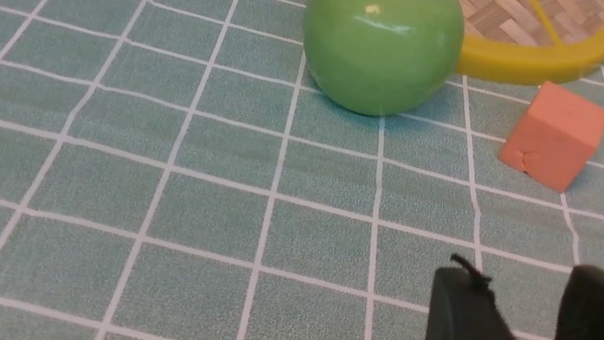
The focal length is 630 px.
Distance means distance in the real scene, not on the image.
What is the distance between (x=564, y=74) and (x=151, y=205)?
26.7cm

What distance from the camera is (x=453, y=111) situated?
35.4 cm

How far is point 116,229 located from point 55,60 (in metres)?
0.108

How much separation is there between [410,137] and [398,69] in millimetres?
49

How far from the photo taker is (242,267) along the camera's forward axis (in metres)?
0.253

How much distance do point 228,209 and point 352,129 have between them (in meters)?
0.087

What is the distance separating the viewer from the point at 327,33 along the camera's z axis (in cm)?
29.6

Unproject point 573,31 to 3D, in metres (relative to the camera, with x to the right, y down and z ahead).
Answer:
(0.171, -0.087, 0.405)

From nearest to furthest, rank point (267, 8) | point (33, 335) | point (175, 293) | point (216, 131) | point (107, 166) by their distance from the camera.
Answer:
point (33, 335)
point (175, 293)
point (107, 166)
point (216, 131)
point (267, 8)

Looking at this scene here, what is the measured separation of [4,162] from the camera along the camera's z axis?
0.260 metres

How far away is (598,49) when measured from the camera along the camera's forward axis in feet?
1.324

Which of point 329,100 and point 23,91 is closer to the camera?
point 23,91

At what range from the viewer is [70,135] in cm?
27.8

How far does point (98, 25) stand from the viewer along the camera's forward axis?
334 millimetres

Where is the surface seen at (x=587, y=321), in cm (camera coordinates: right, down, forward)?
(4.6, 2.5, 10.5)

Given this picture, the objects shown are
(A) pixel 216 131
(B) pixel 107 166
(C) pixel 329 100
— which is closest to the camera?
(B) pixel 107 166

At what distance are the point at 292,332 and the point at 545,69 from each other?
0.239m

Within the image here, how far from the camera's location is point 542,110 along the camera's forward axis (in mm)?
313

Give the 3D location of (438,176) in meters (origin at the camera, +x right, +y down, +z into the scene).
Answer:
(0.068, 0.003, 0.316)

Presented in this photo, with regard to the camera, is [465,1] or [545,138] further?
[465,1]

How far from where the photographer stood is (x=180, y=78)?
0.321 meters

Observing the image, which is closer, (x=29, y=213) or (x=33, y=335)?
(x=33, y=335)

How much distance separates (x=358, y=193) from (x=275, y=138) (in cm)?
4.9
